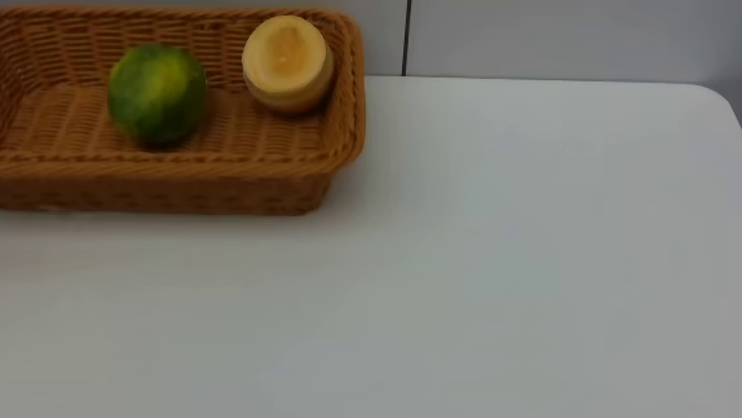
Q1. How far should the jaws open to grab the green fruit? Tell me briefly.
A1. Around 6.9 centimeters, I'd say.

Q2. I want to know how far the tan basket is from the camera. Tell me briefly.
A2. About 58.0 centimeters from the camera.

Q3. How far back from the lens is the green fruit? Tell me briefly.
A3. 53.6 centimeters from the camera.

